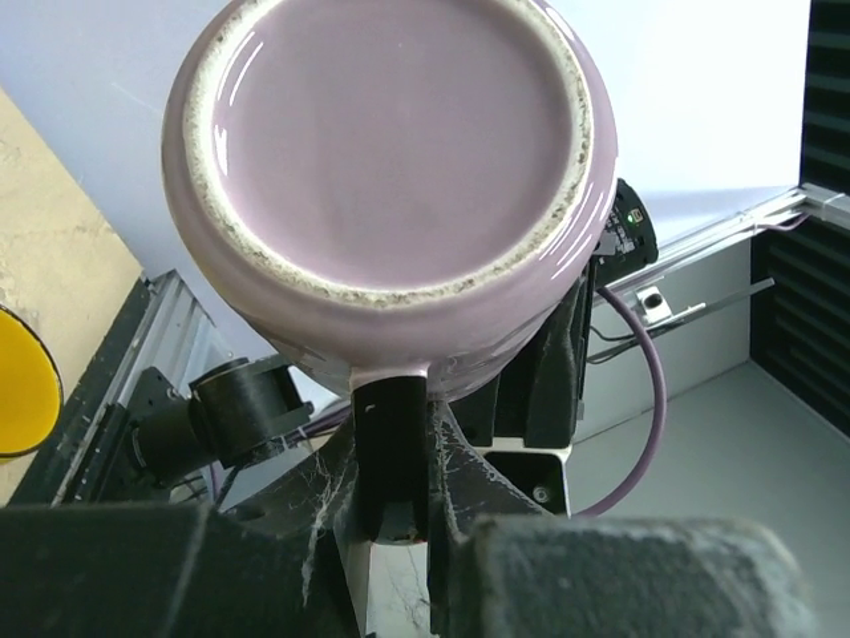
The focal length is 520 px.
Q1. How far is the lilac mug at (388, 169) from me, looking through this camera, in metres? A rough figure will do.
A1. 0.09 m, roughly.

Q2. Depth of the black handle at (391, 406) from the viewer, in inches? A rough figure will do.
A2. About 4 in.

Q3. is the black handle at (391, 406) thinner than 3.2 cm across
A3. yes

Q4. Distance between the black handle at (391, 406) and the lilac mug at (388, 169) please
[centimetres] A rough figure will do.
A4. 4 cm or so.

